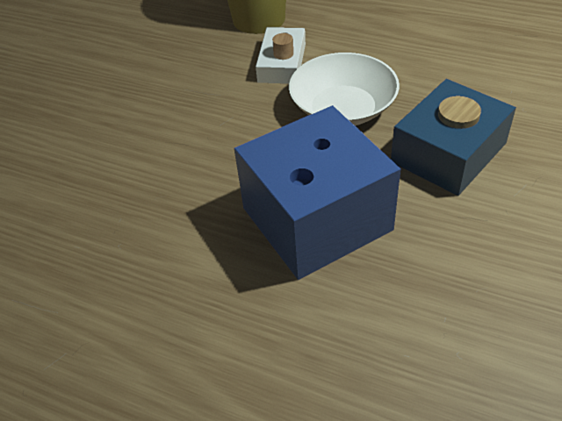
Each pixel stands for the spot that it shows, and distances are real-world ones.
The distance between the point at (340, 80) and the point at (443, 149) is 14.5 cm.
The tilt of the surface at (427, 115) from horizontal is 0 deg.
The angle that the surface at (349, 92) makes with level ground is 0 deg.
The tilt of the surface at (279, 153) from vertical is 90 deg.
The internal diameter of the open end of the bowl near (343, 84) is 8.7 cm.
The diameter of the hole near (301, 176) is 1.5 cm.
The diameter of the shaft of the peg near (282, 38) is 1.8 cm.
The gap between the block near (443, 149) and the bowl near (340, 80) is 2.5 cm.
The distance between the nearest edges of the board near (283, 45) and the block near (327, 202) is 11.0 cm.
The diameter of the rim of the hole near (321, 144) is 1.1 cm.
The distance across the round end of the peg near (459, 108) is 3.0 cm.
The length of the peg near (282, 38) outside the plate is 1.6 cm.
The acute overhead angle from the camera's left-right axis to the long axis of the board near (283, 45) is 82 deg.
